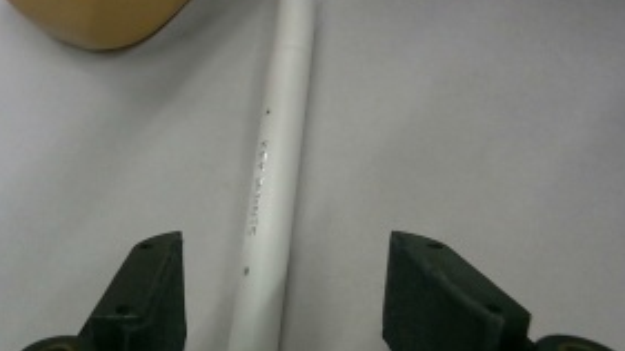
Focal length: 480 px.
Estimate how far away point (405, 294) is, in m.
0.090
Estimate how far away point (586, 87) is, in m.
0.148
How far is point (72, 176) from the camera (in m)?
0.147
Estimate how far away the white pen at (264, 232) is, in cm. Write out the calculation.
Actual span ≈ 1.3 cm
Endpoints: (245, 230), (291, 236)
Span in pixels = √((291 - 245)² + (236 - 230)²) = 46 px
Depth = focal length · actual span / span in pixels = 480 · 1.3 / 46 = 13.6 cm
